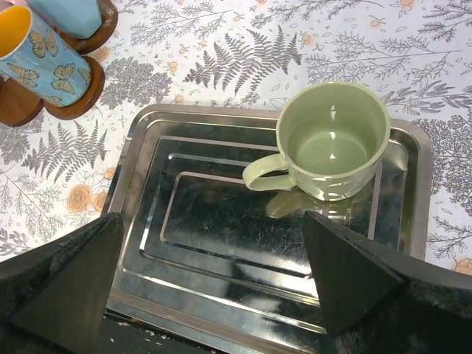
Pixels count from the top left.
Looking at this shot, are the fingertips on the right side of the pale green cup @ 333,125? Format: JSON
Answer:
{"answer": false}
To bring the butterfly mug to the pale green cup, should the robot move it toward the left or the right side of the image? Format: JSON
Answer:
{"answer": "right"}
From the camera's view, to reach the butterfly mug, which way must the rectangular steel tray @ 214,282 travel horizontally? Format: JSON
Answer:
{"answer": "left"}
